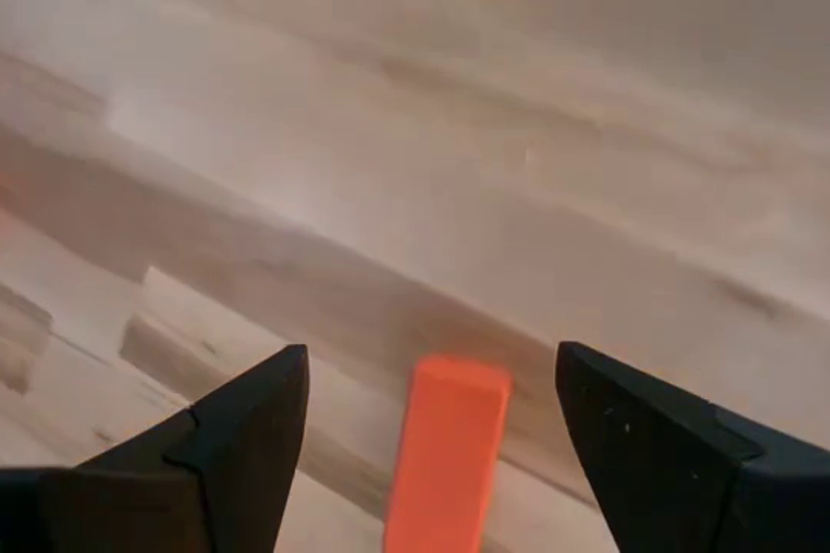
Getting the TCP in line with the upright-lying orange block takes 0.6 centimeters to the right and 4.5 centimeters down.
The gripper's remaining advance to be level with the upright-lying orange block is 2.7 centimeters.
